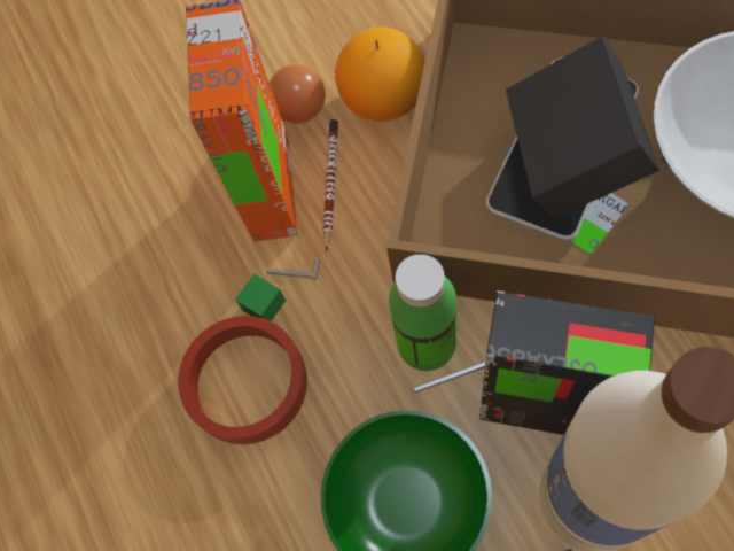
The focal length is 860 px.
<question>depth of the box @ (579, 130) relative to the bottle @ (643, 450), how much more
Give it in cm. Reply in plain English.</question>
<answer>The box @ (579, 130) sits 23.9 cm further back.</answer>
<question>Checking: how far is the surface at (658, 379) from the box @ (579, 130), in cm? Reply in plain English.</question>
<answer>Around 26.1 cm.</answer>
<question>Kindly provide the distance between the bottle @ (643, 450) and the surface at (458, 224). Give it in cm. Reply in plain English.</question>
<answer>The distance is about 33.0 cm.</answer>
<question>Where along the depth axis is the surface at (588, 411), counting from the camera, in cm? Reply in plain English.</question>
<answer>Looks like 42.8 cm.</answer>
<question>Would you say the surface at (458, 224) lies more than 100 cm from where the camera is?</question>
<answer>no</answer>
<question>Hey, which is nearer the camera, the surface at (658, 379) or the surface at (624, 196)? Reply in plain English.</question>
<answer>The surface at (658, 379) is in front.</answer>
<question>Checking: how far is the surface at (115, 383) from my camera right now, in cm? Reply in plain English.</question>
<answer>About 66.7 cm.</answer>
